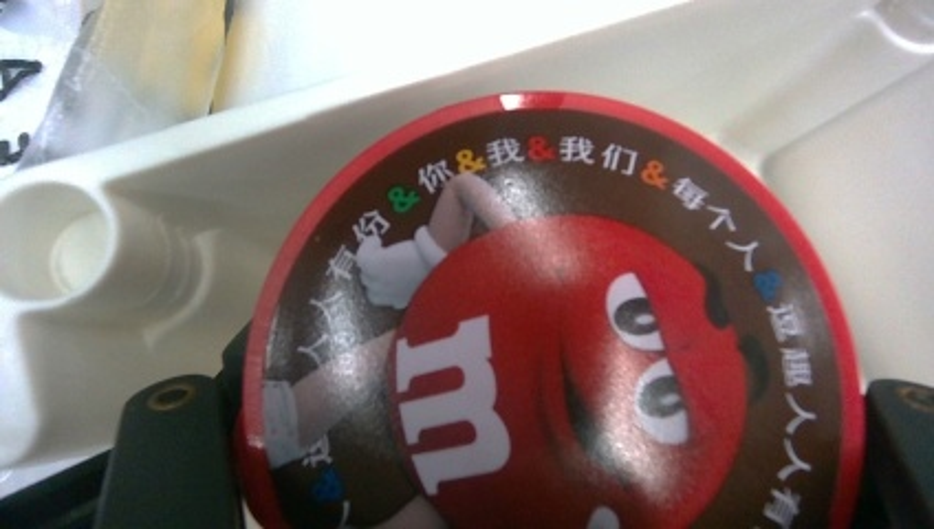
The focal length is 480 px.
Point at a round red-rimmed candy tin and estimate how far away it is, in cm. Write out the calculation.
Position in the image: (549, 355)
Endpoints: (256, 309), (840, 309)
Apparent span = 840 - 256 = 584 px
Real span ≈ 5.7 cm
Distance from the camera = focal length * real span / apparent span = 480 * 5.7 / 584 = 4.7 cm
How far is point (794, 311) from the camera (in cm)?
4.5
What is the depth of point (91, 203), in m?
0.063
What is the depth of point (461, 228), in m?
0.046
